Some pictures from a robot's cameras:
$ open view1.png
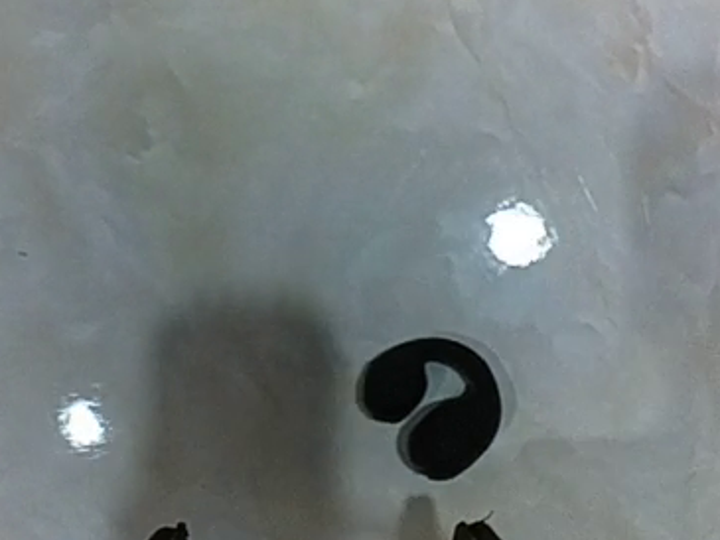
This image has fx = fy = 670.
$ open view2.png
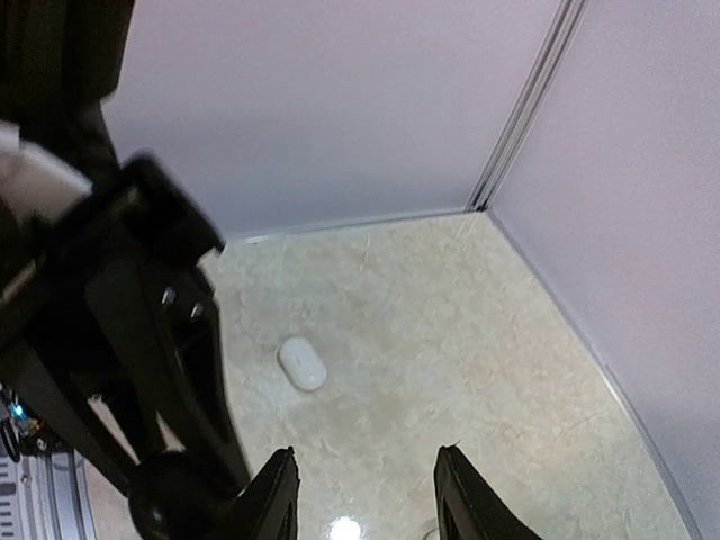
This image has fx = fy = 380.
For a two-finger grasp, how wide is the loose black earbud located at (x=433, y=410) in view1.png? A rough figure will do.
2 cm
